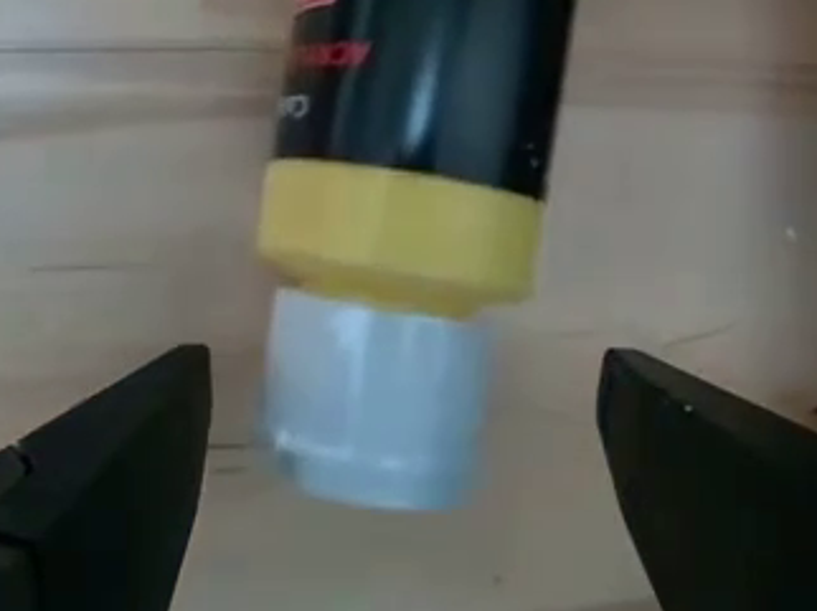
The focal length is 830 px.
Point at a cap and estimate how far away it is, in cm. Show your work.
Position in the image: (381, 401)
Endpoints: (264, 389), (482, 424)
Apparent span = √((482 − 264)² + (424 − 389)²) = 221 px
Real span ≈ 2.5 cm
Depth = focal length × real span ÷ apparent span = 830 × 2.5 ÷ 221 = 9.4 cm
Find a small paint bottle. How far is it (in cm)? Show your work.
Position in the image: (442, 59)
Endpoints: (281, 112), (549, 154)
Apparent span = √((549 − 281)² + (154 − 112)²) = 271 px
Real span ≈ 3.0 cm
Depth = focal length × real span ÷ apparent span = 830 × 3.0 ÷ 271 = 9.2 cm
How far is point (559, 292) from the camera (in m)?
0.125
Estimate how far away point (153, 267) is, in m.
0.112
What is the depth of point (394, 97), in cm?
8.6
